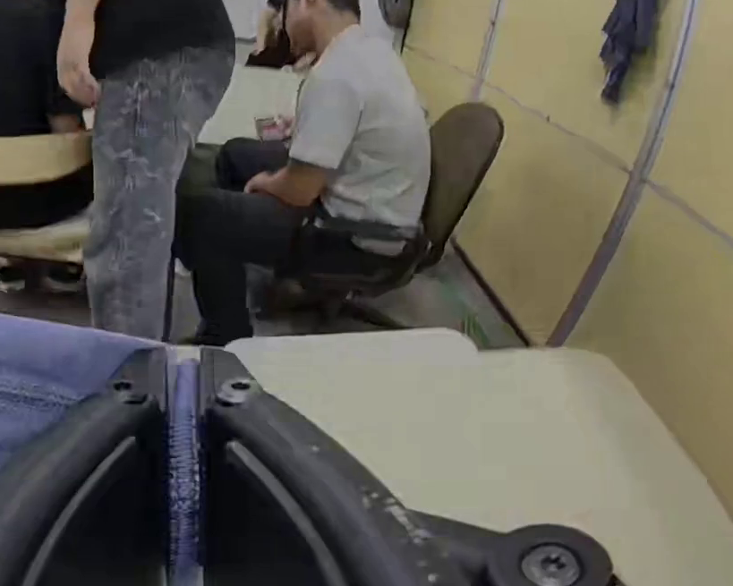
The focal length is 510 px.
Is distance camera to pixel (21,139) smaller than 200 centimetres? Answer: yep
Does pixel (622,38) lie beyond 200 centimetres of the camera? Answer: nope
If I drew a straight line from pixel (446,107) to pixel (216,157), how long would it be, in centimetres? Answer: 130.0 centimetres
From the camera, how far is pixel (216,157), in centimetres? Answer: 145.5 centimetres
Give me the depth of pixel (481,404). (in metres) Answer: 0.880 metres
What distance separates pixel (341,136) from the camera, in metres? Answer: 1.069 metres
